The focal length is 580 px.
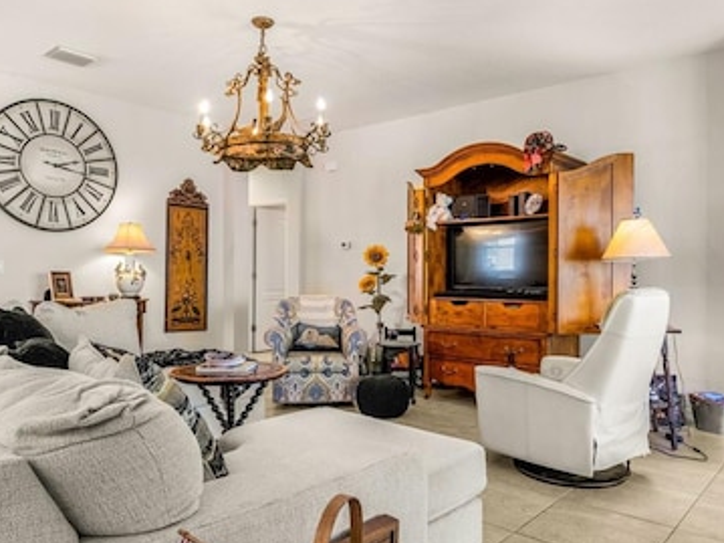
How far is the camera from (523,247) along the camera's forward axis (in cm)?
486

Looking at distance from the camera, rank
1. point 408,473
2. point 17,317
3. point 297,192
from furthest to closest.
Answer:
point 297,192 → point 17,317 → point 408,473

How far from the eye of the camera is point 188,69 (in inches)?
179

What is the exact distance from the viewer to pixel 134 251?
514 centimetres

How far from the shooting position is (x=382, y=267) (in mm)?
5830

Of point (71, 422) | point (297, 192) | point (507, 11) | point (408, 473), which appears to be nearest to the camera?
point (71, 422)

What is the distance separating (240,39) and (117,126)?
80.3 inches

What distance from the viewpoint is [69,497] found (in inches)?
40.4

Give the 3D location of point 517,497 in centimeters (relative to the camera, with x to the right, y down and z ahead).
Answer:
(76, 111, 287)

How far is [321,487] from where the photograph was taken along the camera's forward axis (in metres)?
1.34

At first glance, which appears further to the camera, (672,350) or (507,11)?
(672,350)

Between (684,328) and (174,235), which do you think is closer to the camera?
(684,328)

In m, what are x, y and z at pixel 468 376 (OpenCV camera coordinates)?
(0.88, 0.87, 4.84)

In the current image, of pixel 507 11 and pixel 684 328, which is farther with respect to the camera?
pixel 684 328

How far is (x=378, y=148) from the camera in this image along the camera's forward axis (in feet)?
21.0

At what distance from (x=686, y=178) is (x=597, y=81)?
1.07 metres

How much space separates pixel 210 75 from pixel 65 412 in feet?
13.4

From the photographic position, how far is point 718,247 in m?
4.32

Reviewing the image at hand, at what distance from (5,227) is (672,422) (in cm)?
512

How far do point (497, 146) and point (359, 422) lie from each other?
324 cm

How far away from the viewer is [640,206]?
4643 mm

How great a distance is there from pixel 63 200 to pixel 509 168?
3850 millimetres

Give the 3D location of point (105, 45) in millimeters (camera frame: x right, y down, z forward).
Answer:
(-1792, -1579, 4089)
